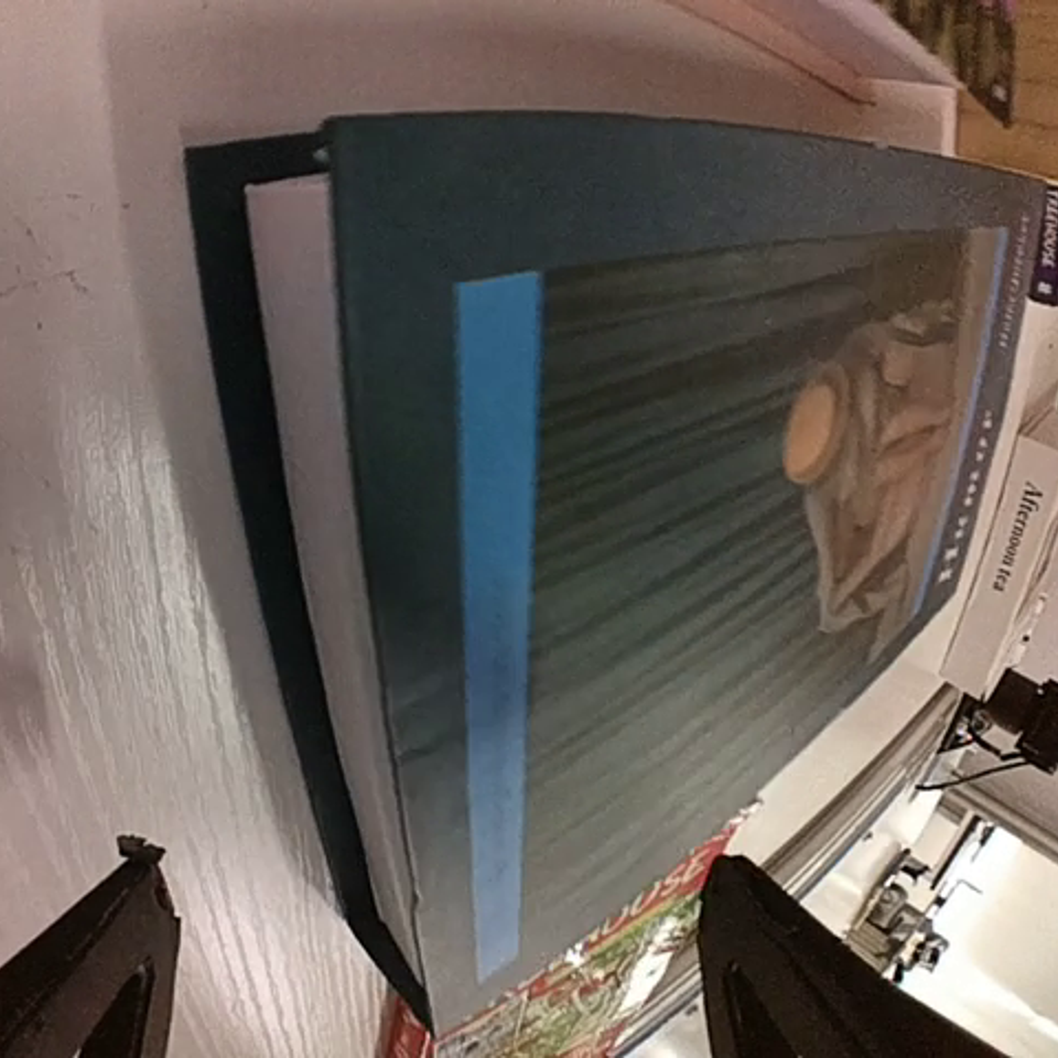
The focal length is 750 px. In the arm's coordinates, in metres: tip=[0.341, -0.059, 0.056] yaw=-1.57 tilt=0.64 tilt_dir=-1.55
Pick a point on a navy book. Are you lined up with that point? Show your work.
Navy book: at (686, 488)
Going straight down, the gripper lands at: (387, 844)
Offset right in the image ≈ 0.052 m
Offset up in the image ≈ 0.045 m
Image right, in the arm's axes = (cos(yaw), sin(yaw)) = (cos(-1.57), sin(-1.57)) = (0.001, -1.000)
Image up, in the arm's axes = (-sin(yaw), cos(yaw)) = (1.000, 0.001)
Move = offset right × image right + offset up × image up = 0.052 × (0.001, -1.000) + 0.045 × (1.000, 0.001) = (0.045, -0.052) m
Target = tip + move = (0.341, -0.059) + (0.045, -0.052) = (0.386, -0.111) m
Distance to move = √(0.045² + (-0.052)²) = 0.069 m
Lined up (within 0.02 m)? 0.069 ≥ 0.02, so no
